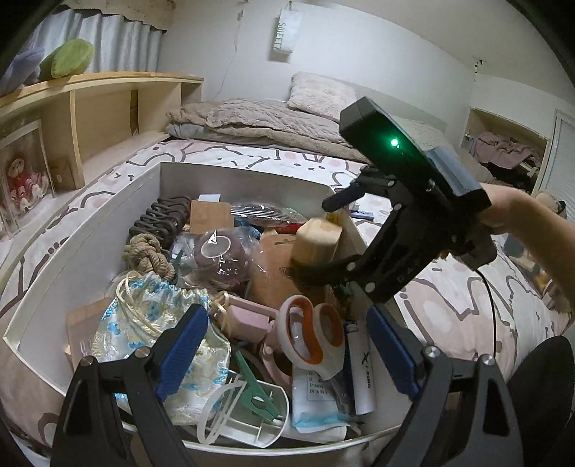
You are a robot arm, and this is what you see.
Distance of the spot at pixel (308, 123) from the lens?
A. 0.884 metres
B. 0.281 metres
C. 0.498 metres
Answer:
A.
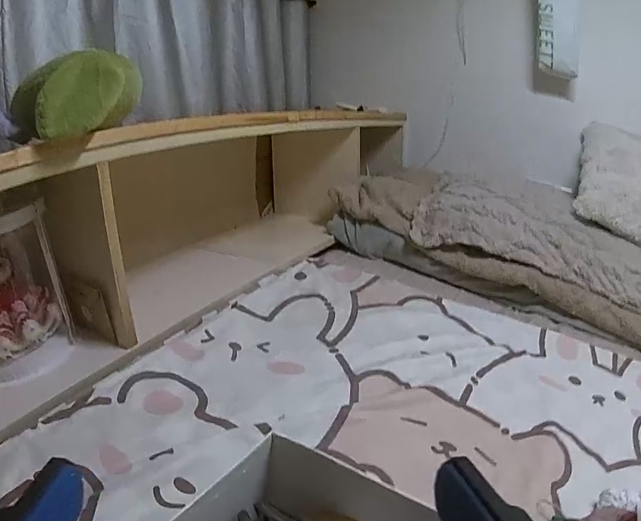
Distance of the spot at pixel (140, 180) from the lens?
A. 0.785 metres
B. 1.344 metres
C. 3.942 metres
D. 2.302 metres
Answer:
A.
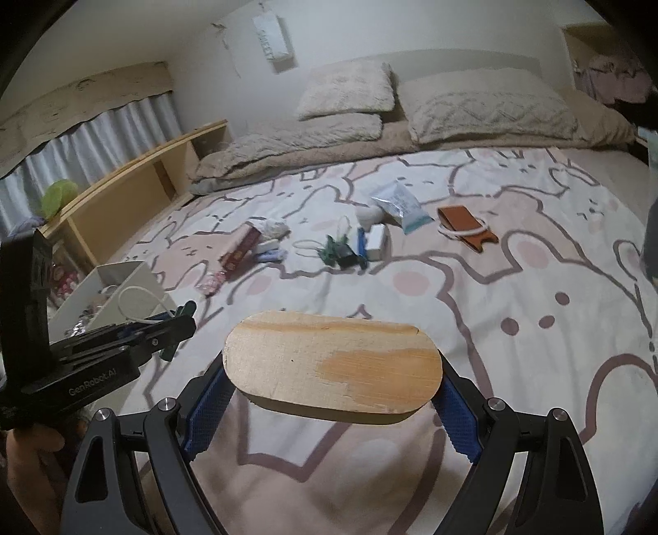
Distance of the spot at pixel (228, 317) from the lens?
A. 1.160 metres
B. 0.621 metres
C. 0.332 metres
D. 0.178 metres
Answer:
C.
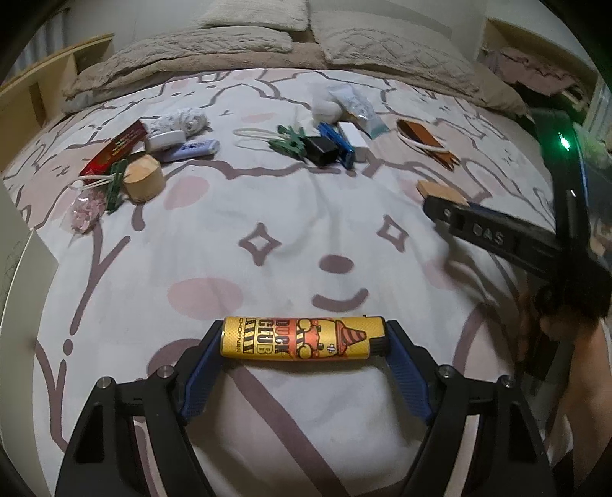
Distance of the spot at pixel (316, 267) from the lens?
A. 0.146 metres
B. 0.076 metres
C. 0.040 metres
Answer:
A.
